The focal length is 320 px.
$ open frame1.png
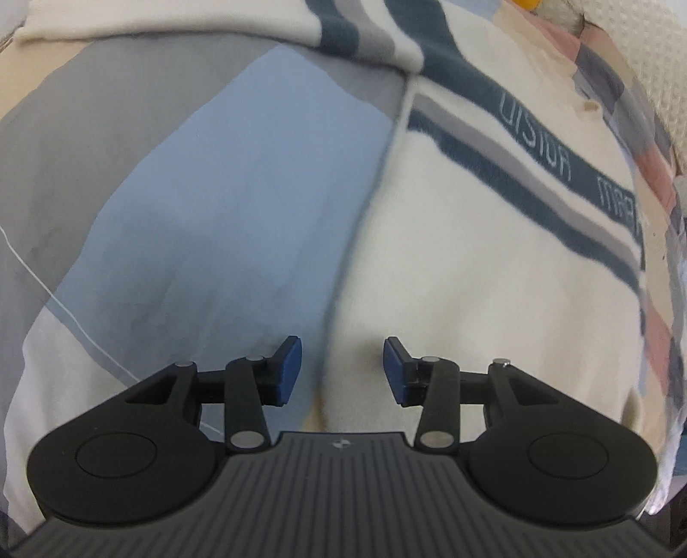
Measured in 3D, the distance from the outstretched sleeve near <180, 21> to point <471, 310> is 338 millimetres.
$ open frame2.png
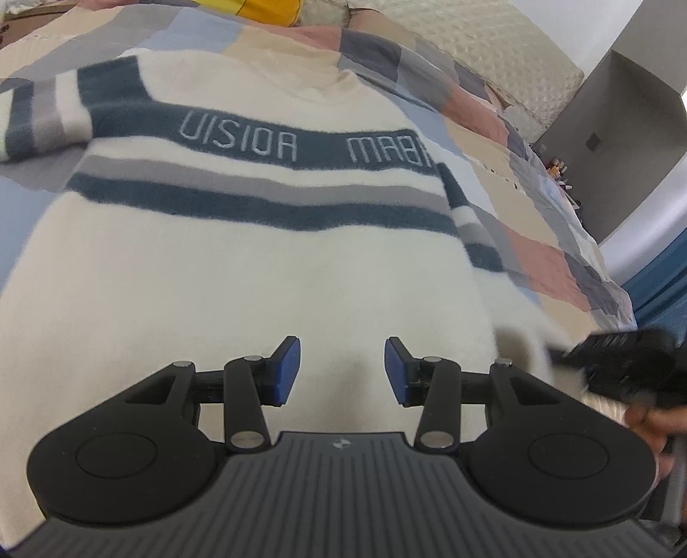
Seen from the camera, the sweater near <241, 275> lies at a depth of 214 millimetres.
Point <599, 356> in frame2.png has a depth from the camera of 186 millimetres.
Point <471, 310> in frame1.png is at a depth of 208 millimetres.
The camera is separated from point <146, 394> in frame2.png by 73 millimetres.
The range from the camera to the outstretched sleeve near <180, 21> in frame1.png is 192 millimetres.
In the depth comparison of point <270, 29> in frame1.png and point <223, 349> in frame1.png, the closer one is point <223, 349> in frame1.png.
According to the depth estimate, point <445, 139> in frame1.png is 248 millimetres from the camera.
